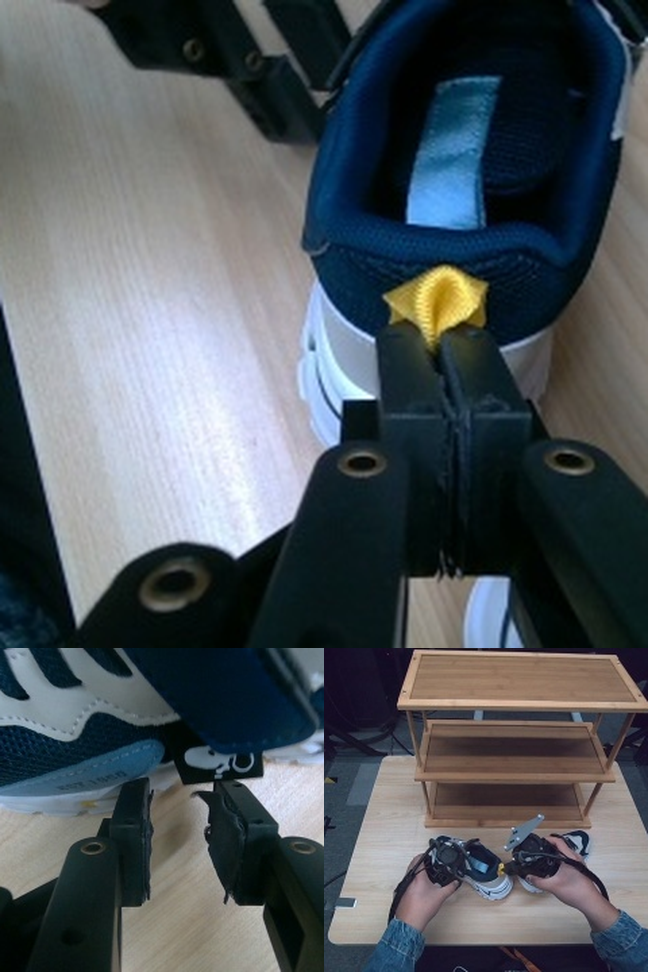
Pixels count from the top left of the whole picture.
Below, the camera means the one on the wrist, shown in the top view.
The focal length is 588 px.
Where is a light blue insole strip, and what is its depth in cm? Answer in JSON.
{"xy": [452, 150], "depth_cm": 13.3}
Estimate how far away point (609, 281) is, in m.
0.214
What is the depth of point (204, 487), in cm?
19.9
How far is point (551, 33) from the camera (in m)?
0.137
